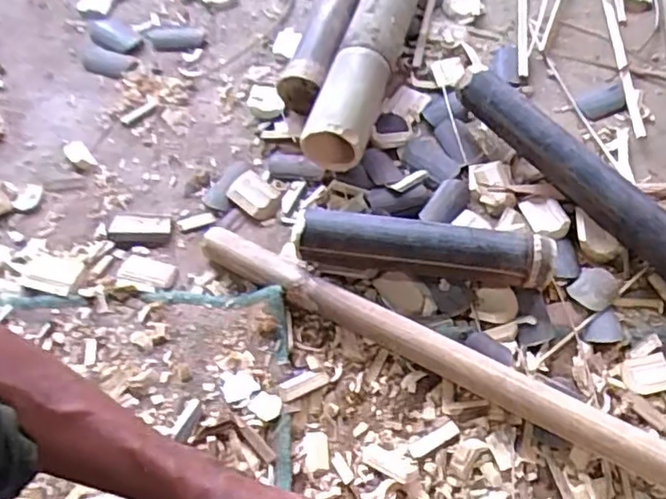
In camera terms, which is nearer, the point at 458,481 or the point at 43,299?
the point at 458,481

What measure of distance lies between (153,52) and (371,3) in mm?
290

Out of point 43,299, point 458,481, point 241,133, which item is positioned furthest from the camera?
point 241,133

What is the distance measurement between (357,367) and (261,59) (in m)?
0.446

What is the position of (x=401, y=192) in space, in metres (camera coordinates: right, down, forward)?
(0.083, -0.064, 0.712)

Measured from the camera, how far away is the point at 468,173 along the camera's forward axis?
723 mm

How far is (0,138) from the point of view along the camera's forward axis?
2.621 ft

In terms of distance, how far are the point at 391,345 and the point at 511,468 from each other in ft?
0.541

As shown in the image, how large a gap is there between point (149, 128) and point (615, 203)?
0.549 meters

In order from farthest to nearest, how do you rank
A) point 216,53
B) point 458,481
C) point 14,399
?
point 216,53, point 458,481, point 14,399

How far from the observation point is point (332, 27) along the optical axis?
829 mm

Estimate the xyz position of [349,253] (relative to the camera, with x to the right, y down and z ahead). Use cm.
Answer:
(2.0, 0.5, 62.8)

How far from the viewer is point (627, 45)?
815 millimetres

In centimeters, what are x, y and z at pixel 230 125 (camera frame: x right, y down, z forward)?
(-11.6, -14.6, 79.4)

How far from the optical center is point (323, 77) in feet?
2.463

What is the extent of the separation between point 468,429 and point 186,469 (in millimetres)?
256

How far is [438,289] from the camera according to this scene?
0.639 m

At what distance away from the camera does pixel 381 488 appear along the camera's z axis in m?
0.535

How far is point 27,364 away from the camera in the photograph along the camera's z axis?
1.358ft

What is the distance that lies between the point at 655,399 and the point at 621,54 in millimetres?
496

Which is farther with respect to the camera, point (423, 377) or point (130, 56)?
point (130, 56)

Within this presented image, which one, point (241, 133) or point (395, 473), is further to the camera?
point (241, 133)

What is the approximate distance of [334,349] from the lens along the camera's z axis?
0.618 meters
